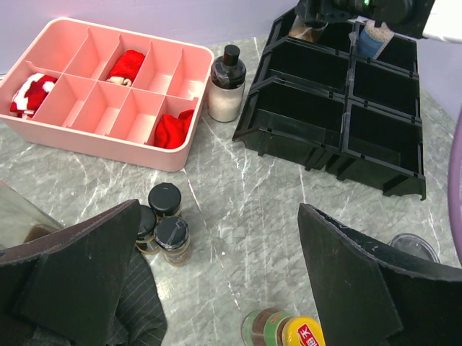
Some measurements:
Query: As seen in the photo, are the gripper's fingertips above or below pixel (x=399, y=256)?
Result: The gripper's fingertips appear above pixel (x=399, y=256) in the photo.
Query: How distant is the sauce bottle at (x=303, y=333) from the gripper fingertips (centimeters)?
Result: The sauce bottle at (x=303, y=333) is 14.4 centimetres away.
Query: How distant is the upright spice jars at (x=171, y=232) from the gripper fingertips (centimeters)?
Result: Estimated at 19.8 centimetres.
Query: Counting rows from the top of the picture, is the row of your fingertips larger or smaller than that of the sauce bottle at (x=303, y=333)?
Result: The row number is smaller for the fingertips.
